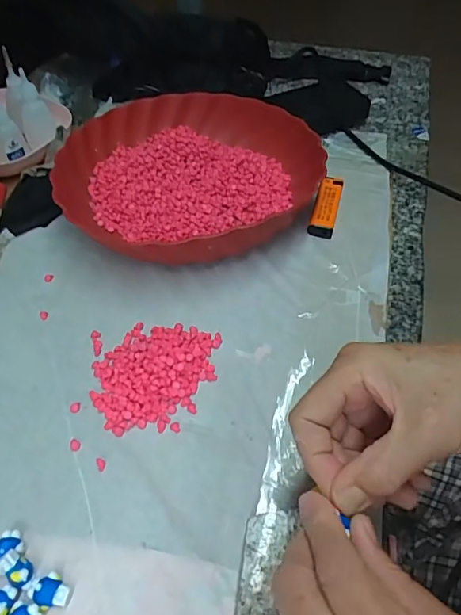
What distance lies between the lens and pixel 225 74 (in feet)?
1.945

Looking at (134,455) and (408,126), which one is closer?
(134,455)

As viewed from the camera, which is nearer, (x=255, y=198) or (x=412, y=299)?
(x=412, y=299)

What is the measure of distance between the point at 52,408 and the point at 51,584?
0.365ft

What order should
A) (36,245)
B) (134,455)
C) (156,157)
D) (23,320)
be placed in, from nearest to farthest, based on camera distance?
(134,455), (23,320), (36,245), (156,157)

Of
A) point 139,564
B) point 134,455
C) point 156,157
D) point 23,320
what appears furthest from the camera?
point 156,157

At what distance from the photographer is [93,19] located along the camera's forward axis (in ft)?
1.916

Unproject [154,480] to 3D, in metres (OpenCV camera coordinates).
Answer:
(-0.047, 0.108, 0.289)

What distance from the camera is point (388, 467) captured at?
20.7cm

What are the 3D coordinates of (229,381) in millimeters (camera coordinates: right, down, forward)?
(-1, 53, 333)

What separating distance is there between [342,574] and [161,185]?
387mm

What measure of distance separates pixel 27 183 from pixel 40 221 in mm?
58

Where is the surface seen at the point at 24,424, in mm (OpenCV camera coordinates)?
(-141, 80, 315)

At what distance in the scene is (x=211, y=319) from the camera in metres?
0.363

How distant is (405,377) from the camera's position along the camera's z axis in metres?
0.221

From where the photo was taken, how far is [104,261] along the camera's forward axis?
0.412 meters

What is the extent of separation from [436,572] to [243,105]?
465 millimetres

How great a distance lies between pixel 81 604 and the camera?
0.245 metres

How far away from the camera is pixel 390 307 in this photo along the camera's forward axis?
384 millimetres

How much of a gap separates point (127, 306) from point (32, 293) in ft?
0.289

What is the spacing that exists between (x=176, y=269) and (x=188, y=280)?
0.015 m

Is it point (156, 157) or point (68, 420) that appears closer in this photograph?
point (68, 420)

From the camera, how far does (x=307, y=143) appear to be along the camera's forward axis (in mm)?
450
